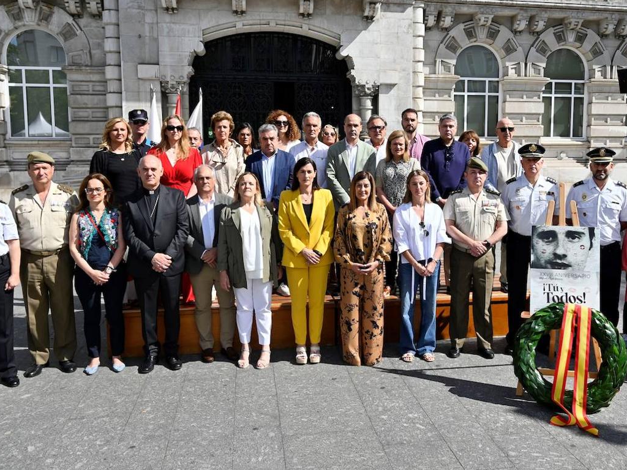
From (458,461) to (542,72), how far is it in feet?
46.6

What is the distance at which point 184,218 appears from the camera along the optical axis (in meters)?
5.46

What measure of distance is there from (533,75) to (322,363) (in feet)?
42.0

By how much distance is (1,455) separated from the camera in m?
3.93

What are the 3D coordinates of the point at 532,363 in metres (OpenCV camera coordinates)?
(1.81, 1.06, 4.55)

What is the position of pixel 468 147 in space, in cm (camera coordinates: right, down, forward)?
(192, -108, 686)

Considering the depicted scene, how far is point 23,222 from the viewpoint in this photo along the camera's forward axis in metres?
5.31

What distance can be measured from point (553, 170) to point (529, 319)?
39.8ft

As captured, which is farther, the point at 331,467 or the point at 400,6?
the point at 400,6

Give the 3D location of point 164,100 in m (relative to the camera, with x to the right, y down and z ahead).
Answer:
(-3.52, -3.19, 13.34)

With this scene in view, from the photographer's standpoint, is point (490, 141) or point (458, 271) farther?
point (490, 141)

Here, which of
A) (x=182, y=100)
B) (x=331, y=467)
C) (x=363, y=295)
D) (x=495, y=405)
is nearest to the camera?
(x=331, y=467)

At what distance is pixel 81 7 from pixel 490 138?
11.1 meters

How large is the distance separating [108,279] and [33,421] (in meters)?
1.39

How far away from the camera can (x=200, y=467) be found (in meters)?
3.71

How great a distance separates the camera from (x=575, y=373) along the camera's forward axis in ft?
14.4

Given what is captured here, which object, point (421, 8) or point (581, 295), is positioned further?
point (421, 8)

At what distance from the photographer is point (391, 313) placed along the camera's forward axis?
20.2ft

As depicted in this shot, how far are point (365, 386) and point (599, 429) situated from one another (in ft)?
6.20

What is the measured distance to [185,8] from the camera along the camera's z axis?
1298 centimetres

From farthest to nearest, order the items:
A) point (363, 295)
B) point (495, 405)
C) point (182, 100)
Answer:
point (182, 100) → point (363, 295) → point (495, 405)

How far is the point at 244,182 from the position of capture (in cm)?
543

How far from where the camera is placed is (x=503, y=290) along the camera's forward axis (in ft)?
21.5
